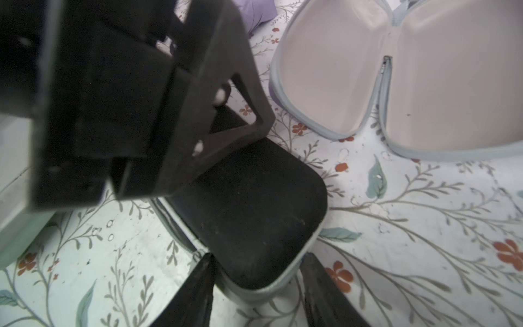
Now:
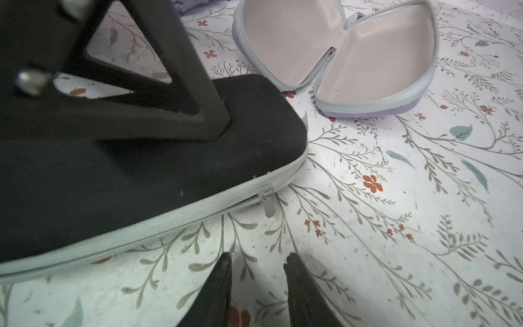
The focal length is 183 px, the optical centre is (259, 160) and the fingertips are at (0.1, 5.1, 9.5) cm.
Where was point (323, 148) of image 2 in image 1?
[416, 208]
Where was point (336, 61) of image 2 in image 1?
[396, 75]
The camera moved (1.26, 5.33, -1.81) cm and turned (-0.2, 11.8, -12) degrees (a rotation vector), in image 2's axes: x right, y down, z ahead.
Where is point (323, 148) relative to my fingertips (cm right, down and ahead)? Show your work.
In image 1: (416, 208)
Lens distortion: small
With the camera's turn undone = (416, 208) rotated by (0.2, -11.8, 12) degrees = (349, 225)
Parallax in y = 225 - 148 = 77 px
Pixels from centre = 225 - 160 = 65 px
Depth = (focal length × move down - pixels from centre × move ahead) / parallax = (183 × 5.33 - 65 × (-1.81)) / 77 = (975.39 - (-117.65)) / 77 = 1093.04 / 77 = 14.2 cm
Right of the camera = (x - centre x) × depth / focal length = (323 - 259) × 14.2 / 183 = 5.0 cm
Down from the camera = (y - centre y) × depth / focal length = (148 - 160) × 14.2 / 183 = -0.9 cm
Offset = (right, down, depth) - fingertips = (5.0, -0.9, 14.2) - (0.1, 5.1, 9.5) = (4.9, -6.0, 4.7) cm
If I closed now, would that point be between the fingertips? no
